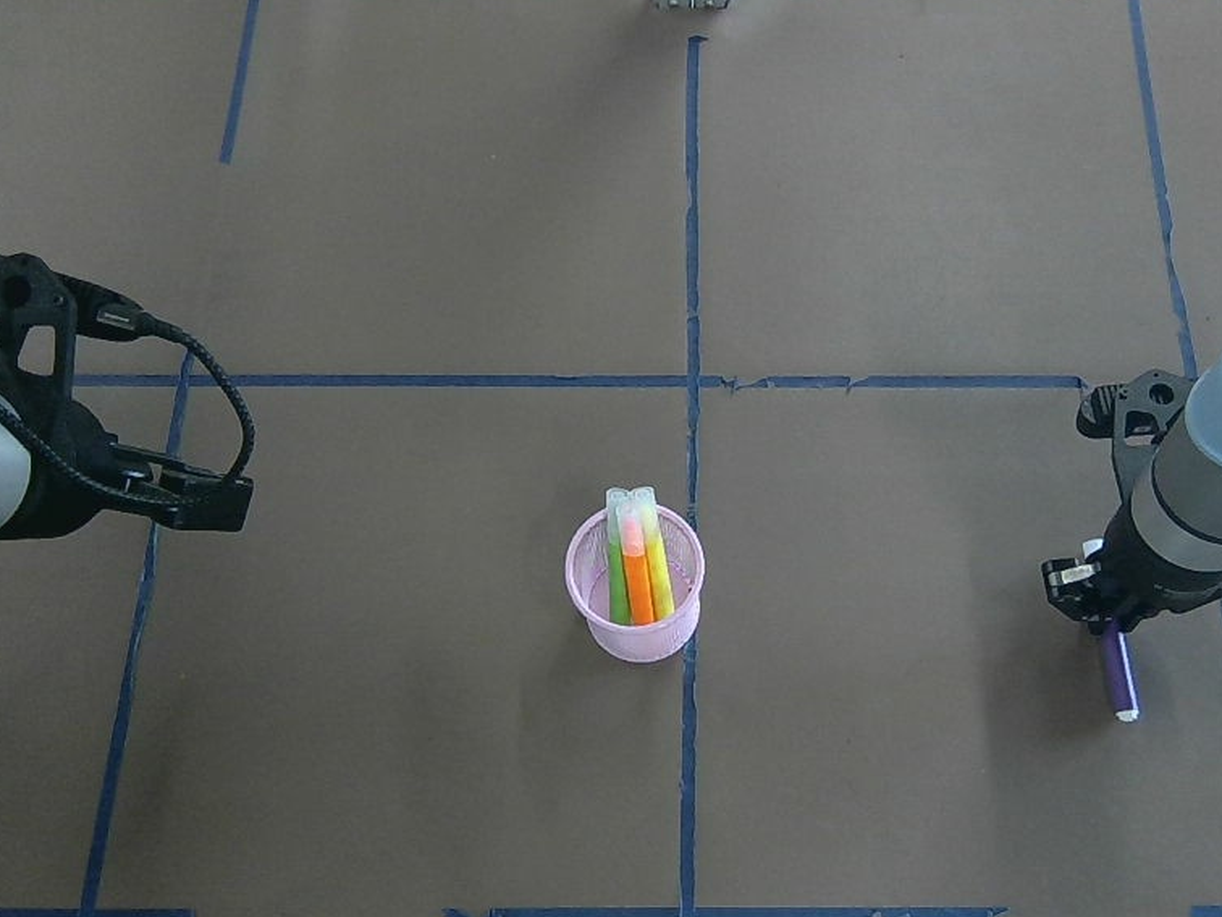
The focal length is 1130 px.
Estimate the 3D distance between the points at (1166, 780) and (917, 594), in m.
0.214
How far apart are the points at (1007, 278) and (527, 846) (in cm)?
58.4
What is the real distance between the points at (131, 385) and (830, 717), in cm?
60.3
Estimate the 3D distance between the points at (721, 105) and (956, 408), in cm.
34.5
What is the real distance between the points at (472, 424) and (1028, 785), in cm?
49.5
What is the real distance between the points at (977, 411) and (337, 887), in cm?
58.3
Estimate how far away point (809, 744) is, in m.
0.796
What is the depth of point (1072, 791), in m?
0.790
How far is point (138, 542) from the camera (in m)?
0.848
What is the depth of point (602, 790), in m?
0.785
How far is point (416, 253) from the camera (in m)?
0.936
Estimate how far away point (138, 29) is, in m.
1.023
